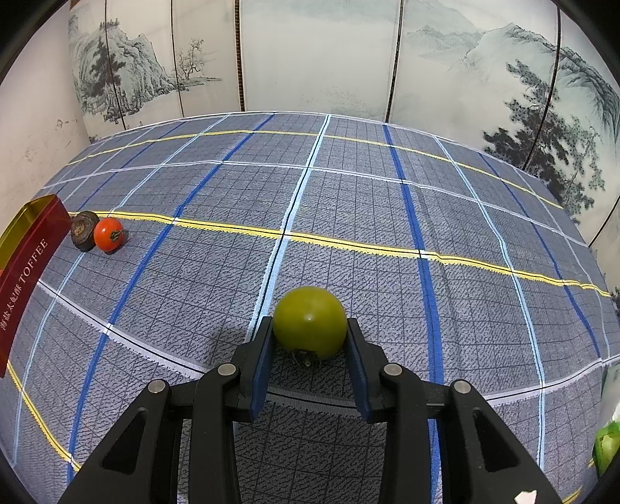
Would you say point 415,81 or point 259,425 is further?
point 415,81

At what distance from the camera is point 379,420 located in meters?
0.063

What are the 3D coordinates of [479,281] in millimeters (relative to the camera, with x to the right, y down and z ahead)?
(133, 14, 149)

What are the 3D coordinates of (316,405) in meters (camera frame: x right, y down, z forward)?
(0.004, 0.069, 0.101)

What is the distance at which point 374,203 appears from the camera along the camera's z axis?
0.203 m

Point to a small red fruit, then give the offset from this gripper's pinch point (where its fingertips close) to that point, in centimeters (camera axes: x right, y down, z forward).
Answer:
(109, 233), offset (-17.0, -6.1, 2.0)

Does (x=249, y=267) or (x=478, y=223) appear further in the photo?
(x=478, y=223)

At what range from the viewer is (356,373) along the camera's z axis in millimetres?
82

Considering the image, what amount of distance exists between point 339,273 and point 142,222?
0.188 meters

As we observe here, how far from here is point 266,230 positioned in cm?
17.8

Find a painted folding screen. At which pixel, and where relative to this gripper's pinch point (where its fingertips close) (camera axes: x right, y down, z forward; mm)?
[310, 58], offset (8, -660, 397)

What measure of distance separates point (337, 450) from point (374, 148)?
0.326 metres

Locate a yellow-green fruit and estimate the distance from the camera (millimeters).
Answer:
[310, 316], 98 millimeters

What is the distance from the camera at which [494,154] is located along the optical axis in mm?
522

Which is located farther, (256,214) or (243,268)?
(256,214)

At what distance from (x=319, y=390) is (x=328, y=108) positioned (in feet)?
2.598

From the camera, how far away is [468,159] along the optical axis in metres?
0.311

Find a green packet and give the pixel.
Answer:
(607, 446)

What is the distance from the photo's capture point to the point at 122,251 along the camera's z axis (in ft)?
0.535

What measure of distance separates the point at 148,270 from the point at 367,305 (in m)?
0.158

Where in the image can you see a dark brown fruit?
(83, 231)

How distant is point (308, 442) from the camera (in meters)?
0.089
